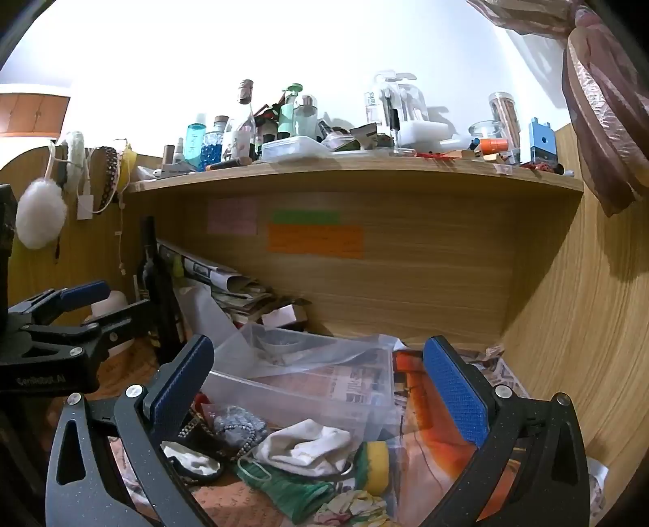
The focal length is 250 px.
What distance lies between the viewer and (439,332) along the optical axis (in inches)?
18.05

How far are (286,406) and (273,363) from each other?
0.171 metres

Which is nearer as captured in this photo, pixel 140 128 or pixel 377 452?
pixel 377 452

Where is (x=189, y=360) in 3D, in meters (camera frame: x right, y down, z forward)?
(-0.050, 0.036, 0.083)

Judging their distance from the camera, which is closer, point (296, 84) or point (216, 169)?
point (216, 169)

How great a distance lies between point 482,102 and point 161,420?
62.5 centimetres

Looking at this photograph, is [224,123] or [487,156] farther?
[224,123]

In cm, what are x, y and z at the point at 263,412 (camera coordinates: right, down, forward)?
(-7.4, 19.0, 28.7)

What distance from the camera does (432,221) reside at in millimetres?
428

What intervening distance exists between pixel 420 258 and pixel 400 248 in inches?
1.71

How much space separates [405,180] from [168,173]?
1.264 ft

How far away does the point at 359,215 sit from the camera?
0.470 metres

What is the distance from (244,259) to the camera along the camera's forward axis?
566 millimetres

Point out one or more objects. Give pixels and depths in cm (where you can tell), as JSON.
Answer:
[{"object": "loose clear plastic sheet", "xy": [308, 349]}, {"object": "green face mask", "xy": [284, 487]}, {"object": "floral cloth", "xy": [357, 511]}, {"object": "yellow sponge", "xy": [375, 462], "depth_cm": 19.6}, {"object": "crumpled white sock", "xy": [308, 446], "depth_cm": 20.8}]

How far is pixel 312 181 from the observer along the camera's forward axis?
0.352 meters

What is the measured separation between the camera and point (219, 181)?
1.056 ft

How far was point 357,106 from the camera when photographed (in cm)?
43.3

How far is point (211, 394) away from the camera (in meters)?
0.300
